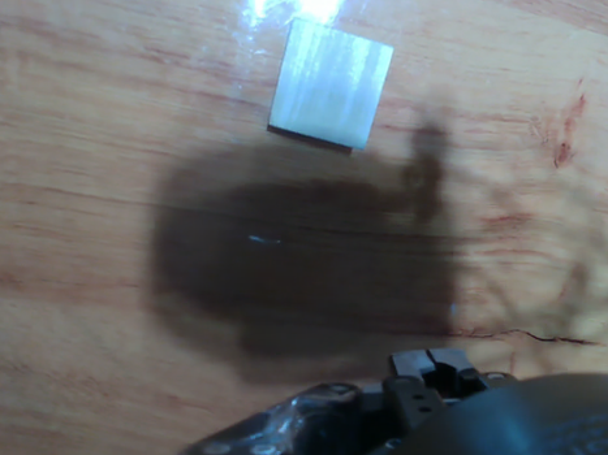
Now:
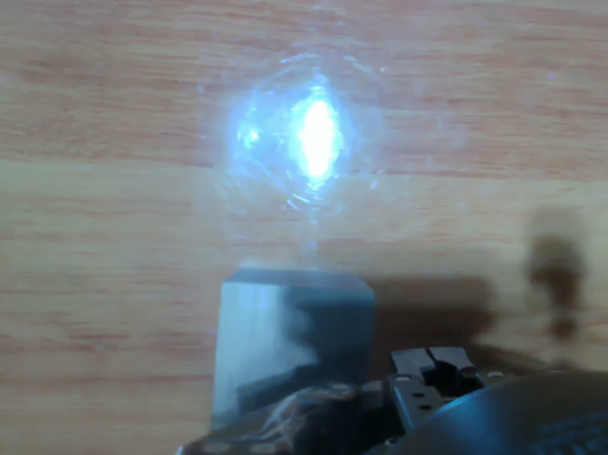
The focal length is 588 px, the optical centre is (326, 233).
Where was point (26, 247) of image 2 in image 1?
out of view
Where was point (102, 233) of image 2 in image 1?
out of view
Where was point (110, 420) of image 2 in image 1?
[166, 116]
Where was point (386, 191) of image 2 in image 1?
out of view
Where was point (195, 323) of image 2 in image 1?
[240, 58]
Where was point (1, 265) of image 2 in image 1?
out of view
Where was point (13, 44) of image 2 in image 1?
out of view
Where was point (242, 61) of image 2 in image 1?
out of view
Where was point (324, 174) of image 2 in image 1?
out of view
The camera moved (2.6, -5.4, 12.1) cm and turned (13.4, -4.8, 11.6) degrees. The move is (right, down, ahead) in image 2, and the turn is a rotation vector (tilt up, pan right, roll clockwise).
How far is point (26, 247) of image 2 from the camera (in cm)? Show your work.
Match in image 1: out of view, so can't triangulate
Depth by eye ≈ 27.4 cm
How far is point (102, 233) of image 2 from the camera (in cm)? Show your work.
Match in image 1: out of view, so can't triangulate
Depth by eye ≈ 27.4 cm
